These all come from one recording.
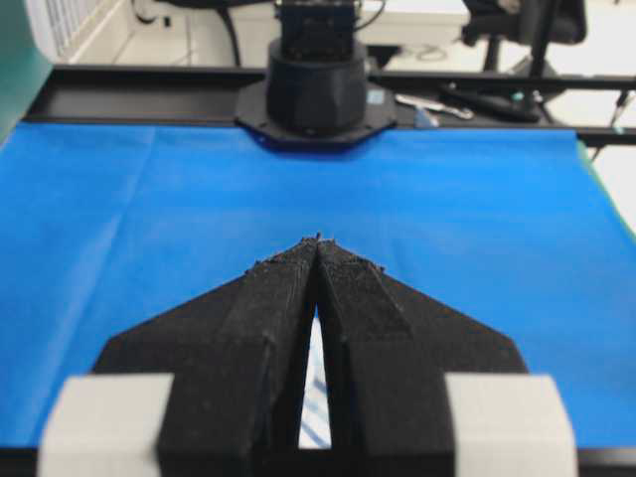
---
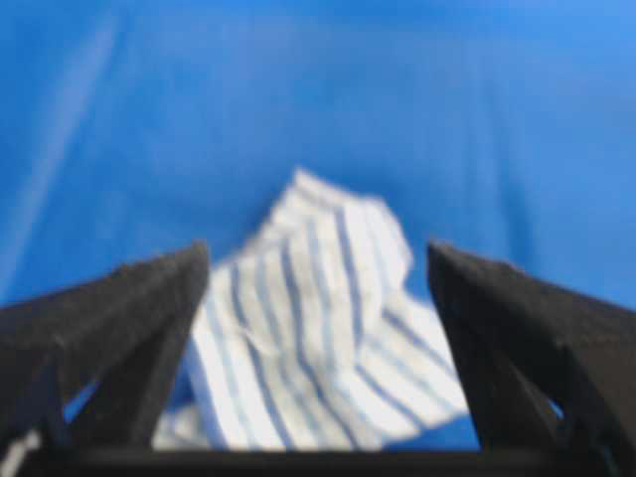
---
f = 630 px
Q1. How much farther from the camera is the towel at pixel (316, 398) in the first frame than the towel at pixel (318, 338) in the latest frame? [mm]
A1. 126 millimeters

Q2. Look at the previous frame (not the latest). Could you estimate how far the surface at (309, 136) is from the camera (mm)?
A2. 741 millimeters

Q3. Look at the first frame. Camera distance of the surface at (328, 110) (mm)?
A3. 743 millimeters

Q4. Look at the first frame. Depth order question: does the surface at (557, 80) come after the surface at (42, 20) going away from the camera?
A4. no

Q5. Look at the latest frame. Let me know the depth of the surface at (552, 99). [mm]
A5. 436 millimeters

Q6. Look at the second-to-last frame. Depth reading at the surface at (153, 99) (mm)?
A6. 858 millimeters

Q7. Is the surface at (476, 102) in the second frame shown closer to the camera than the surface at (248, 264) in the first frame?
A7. yes

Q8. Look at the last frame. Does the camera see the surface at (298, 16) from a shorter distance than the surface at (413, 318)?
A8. no

